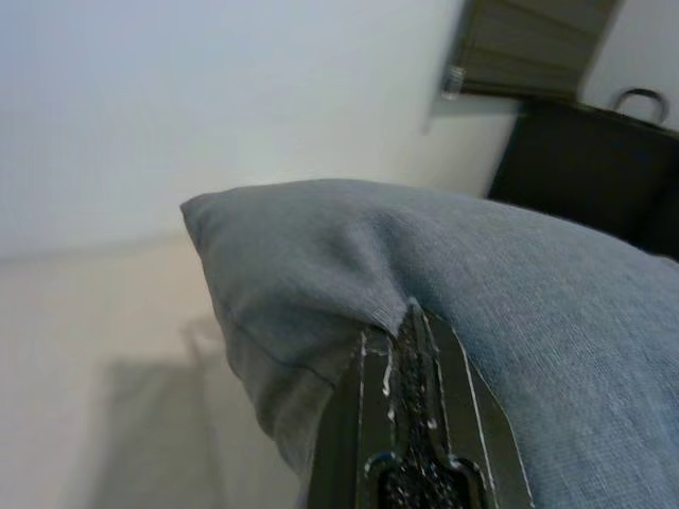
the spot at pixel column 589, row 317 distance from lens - 10.7 cm
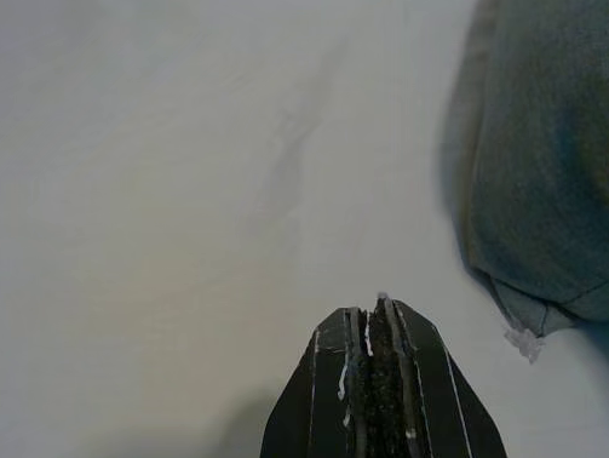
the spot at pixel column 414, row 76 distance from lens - 34.3 cm
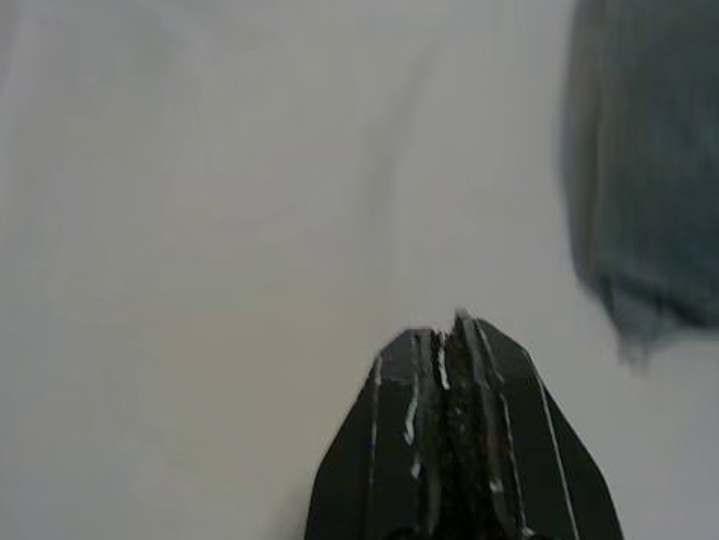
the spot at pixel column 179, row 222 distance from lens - 36.0 cm
